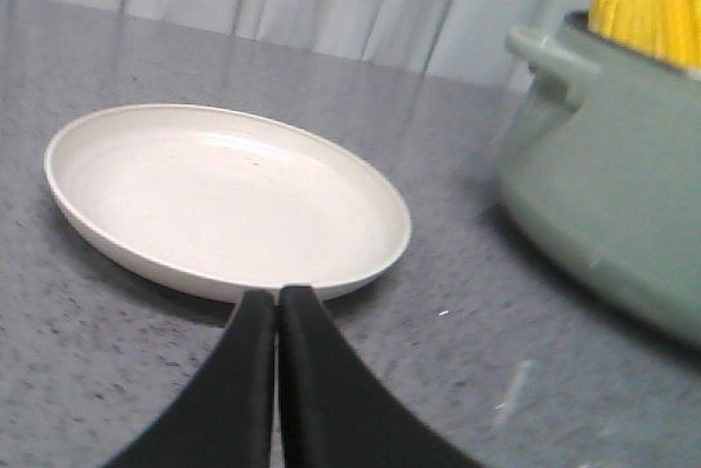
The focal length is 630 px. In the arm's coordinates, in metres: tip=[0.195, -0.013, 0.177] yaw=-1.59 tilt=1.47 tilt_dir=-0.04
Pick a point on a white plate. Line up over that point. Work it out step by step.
White plate: at (226, 197)
Going straight down, the gripper lands: below the image
Error right in the image ≈ 0.002 m
Error up in the image ≈ 0.225 m
Image right, in the arm's axes = (cos(yaw), sin(yaw)) = (cos(-1.59), sin(-1.59)) = (-0.019, -1.000)
Image up, in the arm's axes = (-sin(yaw), cos(yaw)) = (1.000, -0.019)
Move = error right × image right + error up × image up = 0.002 × (-0.019, -1.000) + 0.225 × (1.000, -0.019) = (0.225, -0.006) m
Goal = tip + move = (0.195, -0.013) + (0.225, -0.006) = (0.420, -0.019) m
Length of the move = √(0.225² + (-0.006)²) = 0.225 m
Lined up to begin with (within 0.02 m)? 0.225 ≥ 0.02, so no
